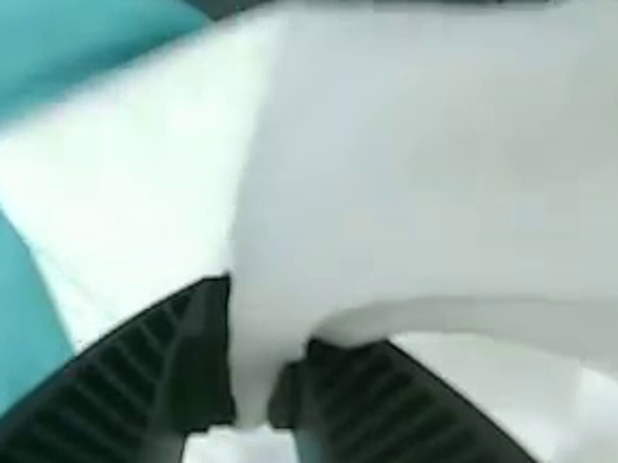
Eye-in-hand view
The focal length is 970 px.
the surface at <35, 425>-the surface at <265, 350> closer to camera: The surface at <35, 425>.
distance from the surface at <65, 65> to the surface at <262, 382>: 0.100 m.
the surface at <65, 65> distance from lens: 0.197 m.
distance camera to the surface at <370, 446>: 0.102 m.
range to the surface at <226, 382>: 0.123 m.
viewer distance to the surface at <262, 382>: 0.124 m.
